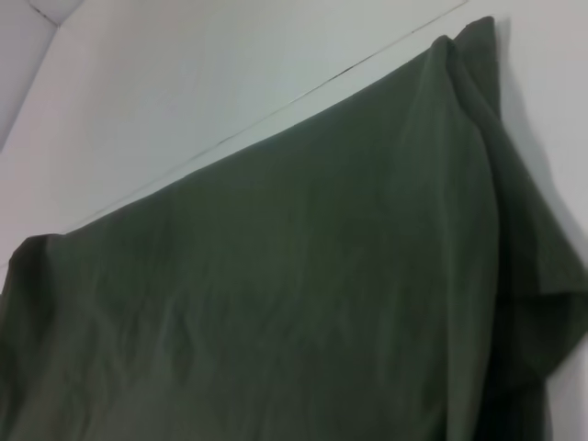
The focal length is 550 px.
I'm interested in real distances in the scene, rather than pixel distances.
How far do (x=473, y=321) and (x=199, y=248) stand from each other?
20.9 centimetres

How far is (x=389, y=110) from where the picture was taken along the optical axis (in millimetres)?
314

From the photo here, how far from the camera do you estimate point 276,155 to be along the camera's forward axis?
0.361 metres

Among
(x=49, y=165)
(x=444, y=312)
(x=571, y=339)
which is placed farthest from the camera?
(x=49, y=165)

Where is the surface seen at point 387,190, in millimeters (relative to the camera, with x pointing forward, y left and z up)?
(286, -45, 17)

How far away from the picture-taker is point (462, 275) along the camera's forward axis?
0.233m

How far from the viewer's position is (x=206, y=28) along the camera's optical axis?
0.573 m

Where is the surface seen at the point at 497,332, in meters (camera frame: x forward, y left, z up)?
(0.211, -0.074, -0.041)

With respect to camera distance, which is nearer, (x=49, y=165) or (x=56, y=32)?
(x=49, y=165)

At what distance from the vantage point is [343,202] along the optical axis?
302mm

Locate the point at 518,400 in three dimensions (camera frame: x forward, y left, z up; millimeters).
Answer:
(195, -76, -62)

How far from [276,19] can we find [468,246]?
1.030 feet

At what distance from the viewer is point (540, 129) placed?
24.4 cm

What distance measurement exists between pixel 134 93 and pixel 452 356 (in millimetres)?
518

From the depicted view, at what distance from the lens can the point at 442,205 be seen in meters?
0.257

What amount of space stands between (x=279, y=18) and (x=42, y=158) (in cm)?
43.4

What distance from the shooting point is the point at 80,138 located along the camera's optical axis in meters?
0.680

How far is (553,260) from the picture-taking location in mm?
210

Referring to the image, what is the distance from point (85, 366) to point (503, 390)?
11.85 inches

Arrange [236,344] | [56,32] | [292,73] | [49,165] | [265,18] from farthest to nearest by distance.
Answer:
1. [56,32]
2. [49,165]
3. [265,18]
4. [292,73]
5. [236,344]

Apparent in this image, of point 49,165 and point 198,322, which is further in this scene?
point 49,165

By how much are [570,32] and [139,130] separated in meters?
0.420

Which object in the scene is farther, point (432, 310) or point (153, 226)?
point (153, 226)
